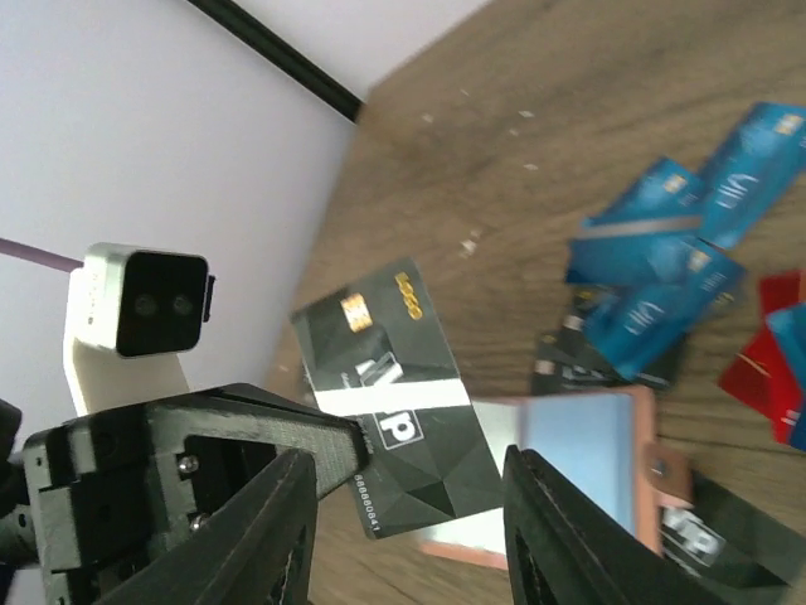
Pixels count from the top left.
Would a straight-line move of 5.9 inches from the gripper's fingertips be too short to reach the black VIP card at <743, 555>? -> Yes
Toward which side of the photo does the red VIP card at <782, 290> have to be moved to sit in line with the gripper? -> Left
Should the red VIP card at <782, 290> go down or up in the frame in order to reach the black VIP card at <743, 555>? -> Down
